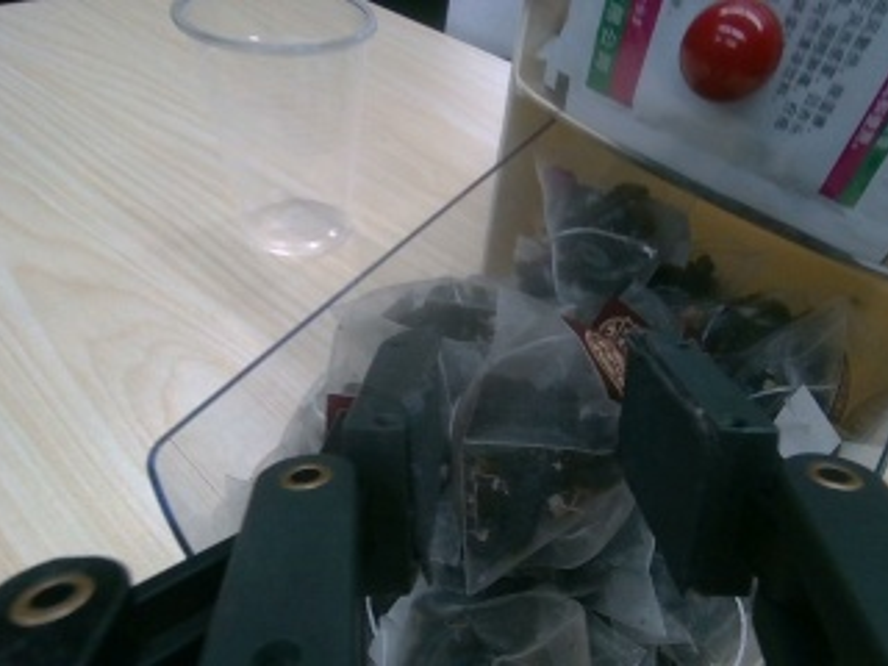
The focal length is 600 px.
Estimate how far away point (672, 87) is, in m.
0.13
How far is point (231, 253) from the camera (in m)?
0.26
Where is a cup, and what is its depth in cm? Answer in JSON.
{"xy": [284, 45], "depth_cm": 19.1}
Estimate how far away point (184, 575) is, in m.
0.06
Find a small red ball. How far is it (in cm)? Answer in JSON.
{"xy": [733, 43], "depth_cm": 10.6}
